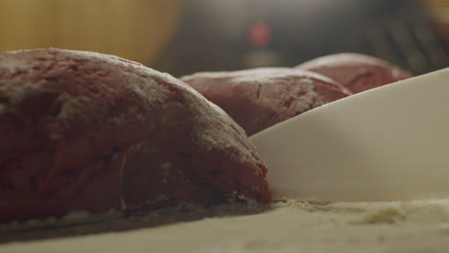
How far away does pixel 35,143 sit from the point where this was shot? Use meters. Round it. I'd estimate 0.28 m.
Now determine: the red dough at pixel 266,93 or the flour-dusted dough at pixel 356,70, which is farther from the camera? Looks like the flour-dusted dough.
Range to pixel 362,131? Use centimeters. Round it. It's about 33 cm away.
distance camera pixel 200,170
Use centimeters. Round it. Looks like 30 cm.
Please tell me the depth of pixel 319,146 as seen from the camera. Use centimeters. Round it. It's about 34 cm away.
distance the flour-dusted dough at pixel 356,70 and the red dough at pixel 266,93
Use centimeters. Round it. About 14 cm apart.
